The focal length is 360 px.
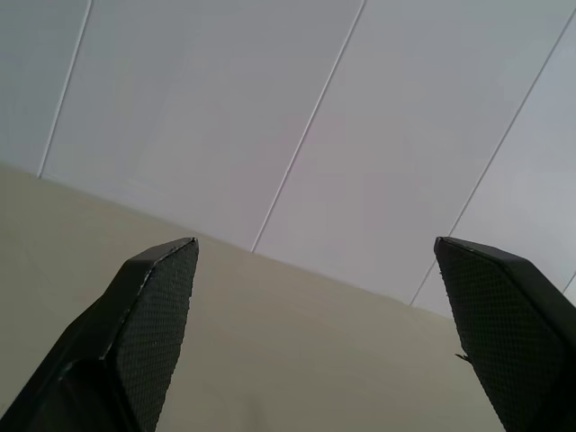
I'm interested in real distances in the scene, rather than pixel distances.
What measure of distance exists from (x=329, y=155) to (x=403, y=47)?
0.730ft

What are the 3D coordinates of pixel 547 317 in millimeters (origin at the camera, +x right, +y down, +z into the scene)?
(46, 18, 62)

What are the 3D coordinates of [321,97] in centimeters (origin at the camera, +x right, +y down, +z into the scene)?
(5.8, -20.8, 61.7)

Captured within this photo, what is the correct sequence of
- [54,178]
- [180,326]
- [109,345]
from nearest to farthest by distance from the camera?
1. [109,345]
2. [180,326]
3. [54,178]

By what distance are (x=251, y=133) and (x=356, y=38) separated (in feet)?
0.78

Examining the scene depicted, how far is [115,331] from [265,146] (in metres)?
0.59

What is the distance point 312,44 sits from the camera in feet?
1.93

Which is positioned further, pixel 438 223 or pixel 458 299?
pixel 438 223

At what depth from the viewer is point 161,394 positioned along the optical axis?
7.7 centimetres

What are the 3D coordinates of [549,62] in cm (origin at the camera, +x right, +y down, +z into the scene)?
(48.8, -29.0, 65.5)

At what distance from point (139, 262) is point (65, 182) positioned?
621mm

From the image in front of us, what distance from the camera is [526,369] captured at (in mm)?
67

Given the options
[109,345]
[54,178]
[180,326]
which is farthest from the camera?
[54,178]

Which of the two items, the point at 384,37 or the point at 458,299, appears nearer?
the point at 458,299

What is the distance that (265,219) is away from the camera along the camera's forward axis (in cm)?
66.6

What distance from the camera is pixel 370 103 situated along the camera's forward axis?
0.63m

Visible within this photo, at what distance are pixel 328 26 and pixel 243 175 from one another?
28.7 cm

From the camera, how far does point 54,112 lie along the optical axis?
1.837 feet

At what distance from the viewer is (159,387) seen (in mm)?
76

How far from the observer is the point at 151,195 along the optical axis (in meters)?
0.62

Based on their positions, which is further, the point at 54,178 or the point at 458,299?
the point at 54,178

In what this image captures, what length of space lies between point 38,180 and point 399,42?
0.63 metres

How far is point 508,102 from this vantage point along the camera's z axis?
2.212 ft
